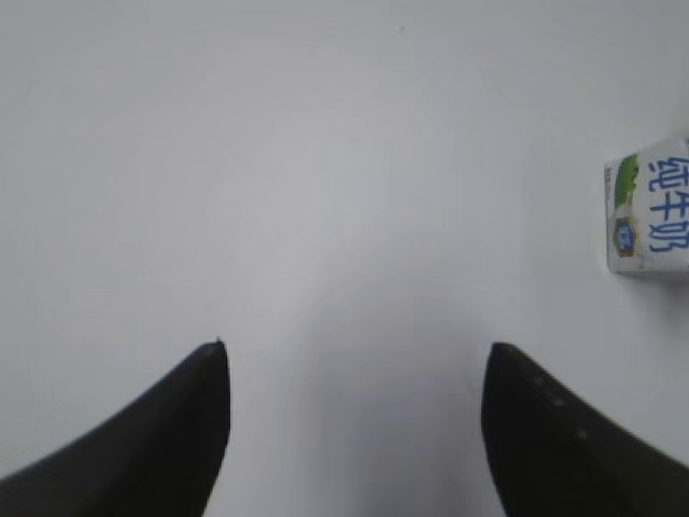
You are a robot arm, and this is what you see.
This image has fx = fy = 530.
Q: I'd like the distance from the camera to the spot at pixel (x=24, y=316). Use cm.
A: 29.2 centimeters
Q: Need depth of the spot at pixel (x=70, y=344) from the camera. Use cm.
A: 29.0 centimeters
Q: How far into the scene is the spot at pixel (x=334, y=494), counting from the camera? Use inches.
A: 11.1 inches
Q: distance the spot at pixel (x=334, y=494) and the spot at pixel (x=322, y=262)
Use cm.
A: 12.3 centimeters
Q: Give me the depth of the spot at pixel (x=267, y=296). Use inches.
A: 11.6 inches
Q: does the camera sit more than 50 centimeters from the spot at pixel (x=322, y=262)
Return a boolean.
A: false
